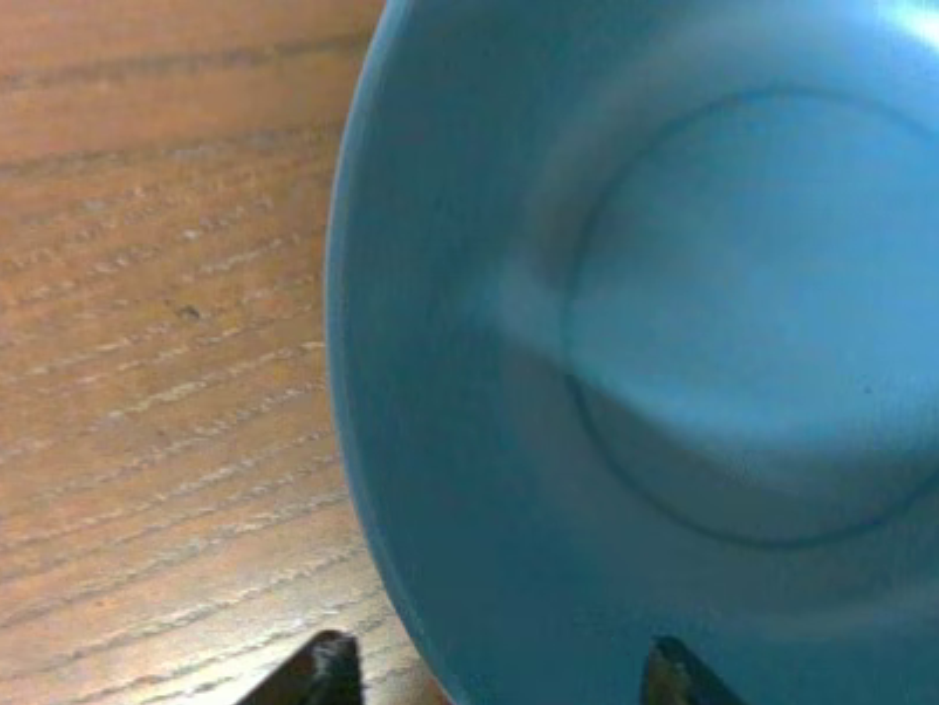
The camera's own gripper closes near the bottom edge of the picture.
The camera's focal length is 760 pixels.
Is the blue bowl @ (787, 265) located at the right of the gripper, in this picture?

Yes.

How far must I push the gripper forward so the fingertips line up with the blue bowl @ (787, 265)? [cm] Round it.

8

